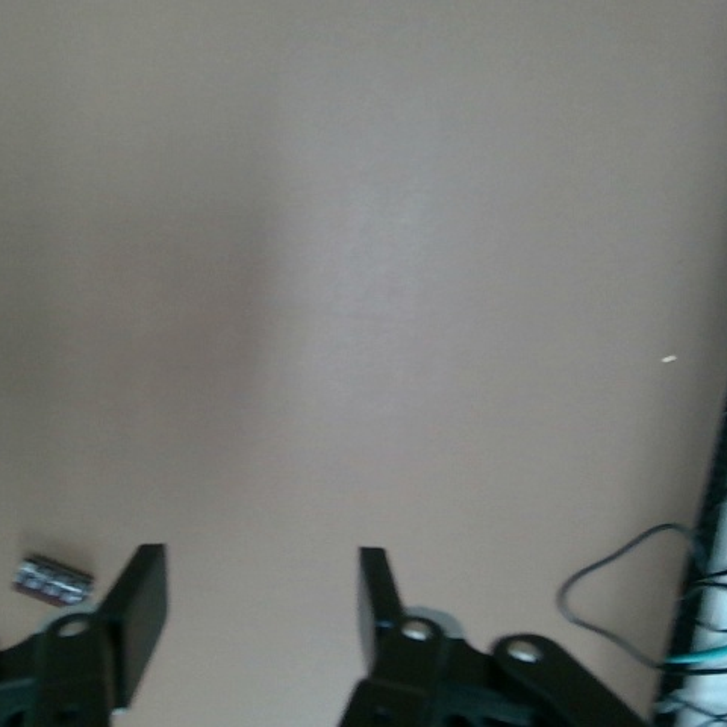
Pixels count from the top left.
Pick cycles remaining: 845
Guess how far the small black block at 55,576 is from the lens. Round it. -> Approximately 50 centimeters.
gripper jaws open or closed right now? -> The jaws are open, with a wide gap between them.
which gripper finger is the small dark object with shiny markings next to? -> the left finger
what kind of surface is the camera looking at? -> It's a plain, smooth greyish-beige surface that is mostly bare.
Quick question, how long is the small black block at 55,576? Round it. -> Approximately 7 centimeters.
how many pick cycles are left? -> 845 cycles
